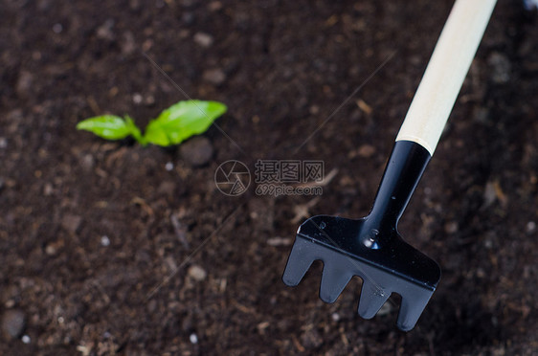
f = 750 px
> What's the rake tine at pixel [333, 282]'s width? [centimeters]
0.9 cm
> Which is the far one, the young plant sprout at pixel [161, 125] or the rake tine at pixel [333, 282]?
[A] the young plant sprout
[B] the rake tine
[A] the young plant sprout
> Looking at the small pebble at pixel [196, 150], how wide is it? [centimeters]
1.3 cm
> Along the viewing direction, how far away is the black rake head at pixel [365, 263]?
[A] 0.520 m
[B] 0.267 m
[B] 0.267 m
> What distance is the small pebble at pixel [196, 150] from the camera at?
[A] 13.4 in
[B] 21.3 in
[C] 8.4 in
[A] 13.4 in
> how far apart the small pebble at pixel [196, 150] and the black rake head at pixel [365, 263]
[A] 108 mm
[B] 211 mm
[A] 108 mm
